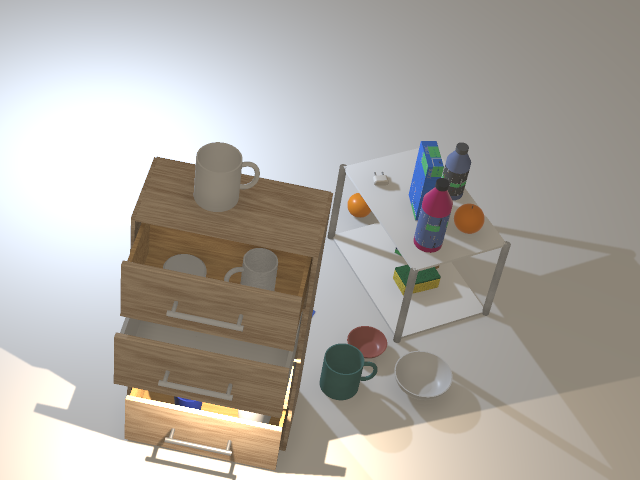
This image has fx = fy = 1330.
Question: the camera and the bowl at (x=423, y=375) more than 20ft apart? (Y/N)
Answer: N

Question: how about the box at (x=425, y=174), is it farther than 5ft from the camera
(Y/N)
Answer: Y

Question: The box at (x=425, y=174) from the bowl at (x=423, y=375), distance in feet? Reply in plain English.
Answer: I get 1.6ft.

